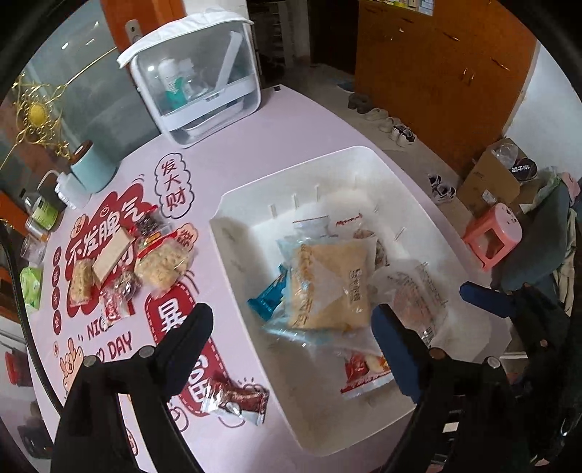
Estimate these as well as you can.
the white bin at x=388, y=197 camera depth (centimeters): 29.3
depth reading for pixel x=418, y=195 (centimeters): 34.7
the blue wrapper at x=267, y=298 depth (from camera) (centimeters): 26.4
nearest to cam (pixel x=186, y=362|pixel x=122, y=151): pixel x=186, y=362
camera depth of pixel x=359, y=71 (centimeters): 147.4
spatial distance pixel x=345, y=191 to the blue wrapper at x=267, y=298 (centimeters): 21.4
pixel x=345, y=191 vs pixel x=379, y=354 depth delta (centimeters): 15.0
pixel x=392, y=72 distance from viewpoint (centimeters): 120.7
